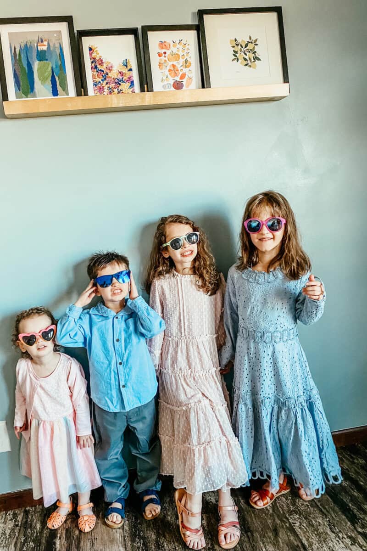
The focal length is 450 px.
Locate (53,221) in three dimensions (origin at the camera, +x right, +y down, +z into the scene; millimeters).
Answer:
(-507, -210, 1735)

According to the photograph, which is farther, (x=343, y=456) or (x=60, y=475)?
(x=343, y=456)

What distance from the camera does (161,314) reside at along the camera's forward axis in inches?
69.4

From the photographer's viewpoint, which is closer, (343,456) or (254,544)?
(254,544)

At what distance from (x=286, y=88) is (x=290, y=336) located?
3.11 ft

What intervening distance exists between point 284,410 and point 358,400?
1.81ft

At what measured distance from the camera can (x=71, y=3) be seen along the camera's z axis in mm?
1613

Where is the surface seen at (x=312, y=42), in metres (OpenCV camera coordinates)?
(0.51, -0.92, 1.76)

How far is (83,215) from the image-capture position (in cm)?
175

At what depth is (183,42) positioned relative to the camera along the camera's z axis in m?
1.67

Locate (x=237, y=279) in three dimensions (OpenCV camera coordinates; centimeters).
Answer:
(21, 2, 173)

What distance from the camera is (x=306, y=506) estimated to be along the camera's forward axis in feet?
5.77

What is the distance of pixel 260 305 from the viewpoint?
170 cm

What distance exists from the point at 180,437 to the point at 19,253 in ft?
3.09

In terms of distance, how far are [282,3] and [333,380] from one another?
1.59 m

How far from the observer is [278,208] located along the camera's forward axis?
167 cm

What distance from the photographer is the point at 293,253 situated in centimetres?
168

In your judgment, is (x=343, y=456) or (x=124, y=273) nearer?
(x=124, y=273)

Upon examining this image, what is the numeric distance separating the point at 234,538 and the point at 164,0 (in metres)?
1.99

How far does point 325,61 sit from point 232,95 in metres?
0.44

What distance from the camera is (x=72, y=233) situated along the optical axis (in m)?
1.75
